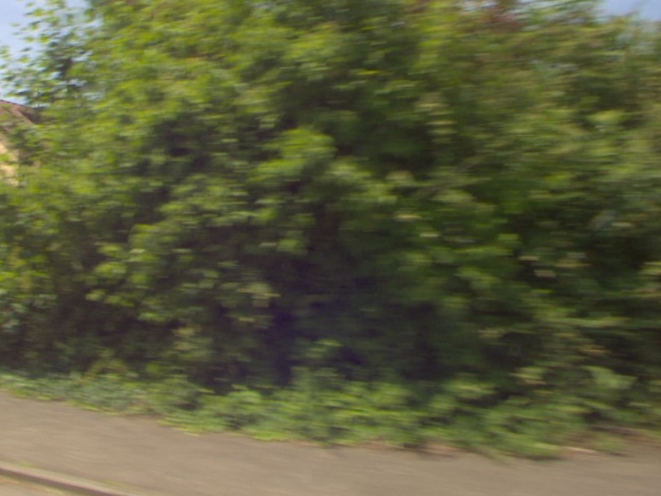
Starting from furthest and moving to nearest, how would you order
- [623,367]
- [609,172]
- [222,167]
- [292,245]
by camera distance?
[623,367], [609,172], [222,167], [292,245]

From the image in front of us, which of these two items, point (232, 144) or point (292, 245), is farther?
point (232, 144)

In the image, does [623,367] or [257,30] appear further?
[623,367]

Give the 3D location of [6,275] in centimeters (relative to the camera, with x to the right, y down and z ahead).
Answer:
(-355, 31, 832)

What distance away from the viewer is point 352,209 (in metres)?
5.33

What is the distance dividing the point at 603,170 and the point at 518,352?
1.80 meters

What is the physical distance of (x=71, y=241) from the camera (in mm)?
6857

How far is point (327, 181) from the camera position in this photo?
17.1ft

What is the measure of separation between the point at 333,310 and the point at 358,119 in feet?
4.39

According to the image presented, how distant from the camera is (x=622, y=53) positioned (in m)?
6.73

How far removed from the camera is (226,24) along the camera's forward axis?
5.53m

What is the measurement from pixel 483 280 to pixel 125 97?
120 inches

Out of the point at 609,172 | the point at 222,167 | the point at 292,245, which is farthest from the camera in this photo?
the point at 609,172

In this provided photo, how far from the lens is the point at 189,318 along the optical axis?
5860 mm

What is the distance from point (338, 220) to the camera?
5880mm

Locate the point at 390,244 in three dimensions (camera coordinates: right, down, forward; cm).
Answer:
(39, -3, 573)

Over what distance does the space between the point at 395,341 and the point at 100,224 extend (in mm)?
2539

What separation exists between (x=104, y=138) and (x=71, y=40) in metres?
4.09

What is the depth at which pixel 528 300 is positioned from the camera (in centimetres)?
570

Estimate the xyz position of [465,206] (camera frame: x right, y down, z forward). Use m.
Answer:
(0.82, -0.26, 5.31)

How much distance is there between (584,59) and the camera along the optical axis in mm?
6676

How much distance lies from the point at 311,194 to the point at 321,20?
1.46m

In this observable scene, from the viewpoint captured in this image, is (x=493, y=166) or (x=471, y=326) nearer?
(x=471, y=326)
